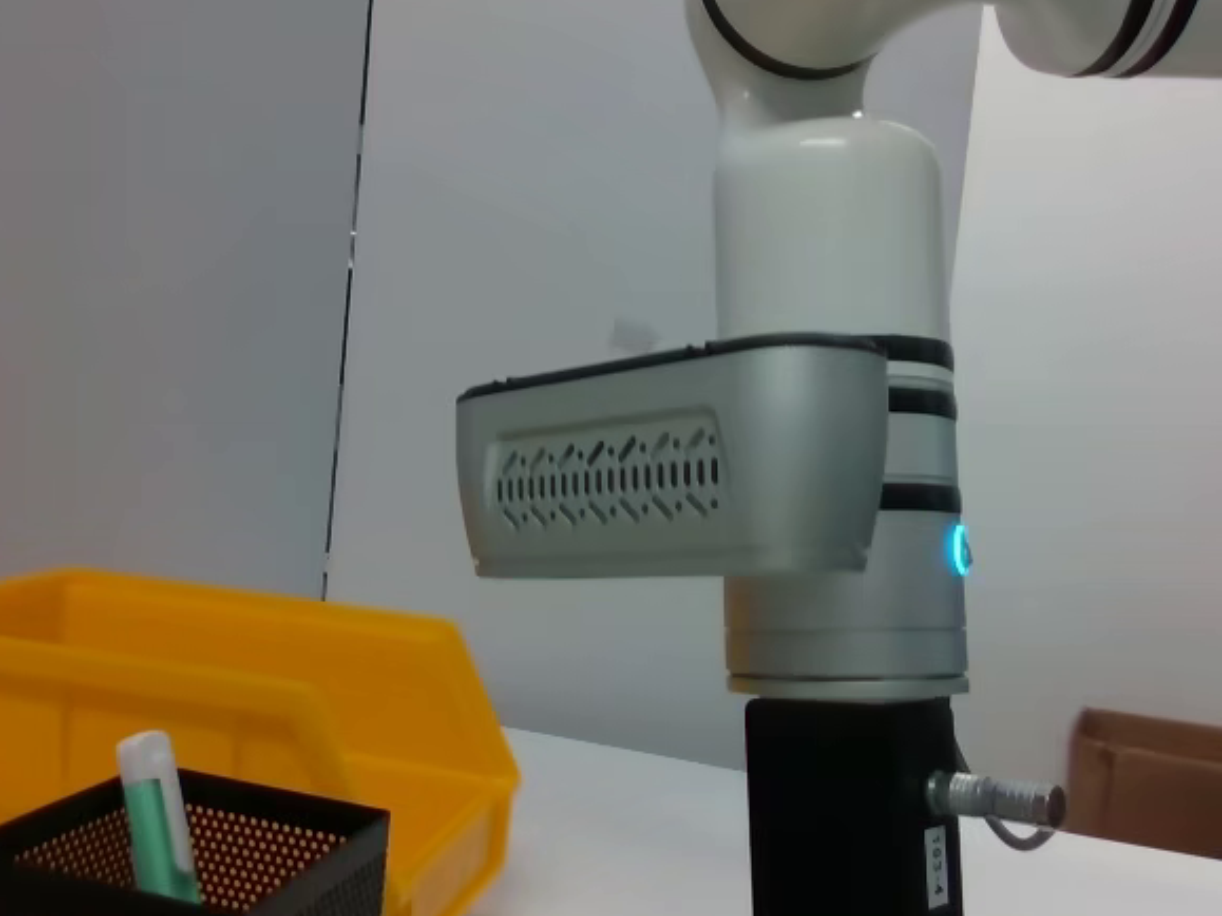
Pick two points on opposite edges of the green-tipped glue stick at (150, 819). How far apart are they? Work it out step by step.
Physical size ≈ 1.3 cm
Opposite edges: (130, 823), (184, 815)
Size in the image = √((184 - 130)² + (823 - 815)²) = 55 px
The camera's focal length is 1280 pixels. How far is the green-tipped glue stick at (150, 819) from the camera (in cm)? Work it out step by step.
Distance from the camera = focal length · physical size / size in the image = 1280 · 1.3 / 55 = 30.3 cm
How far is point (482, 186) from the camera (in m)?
0.875
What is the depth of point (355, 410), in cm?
89.9
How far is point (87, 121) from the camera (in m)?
0.625
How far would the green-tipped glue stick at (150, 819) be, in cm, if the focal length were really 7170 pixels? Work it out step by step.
Distance from the camera = focal length · physical size / size in the image = 7170 · 1.3 / 55 = 169.5 cm
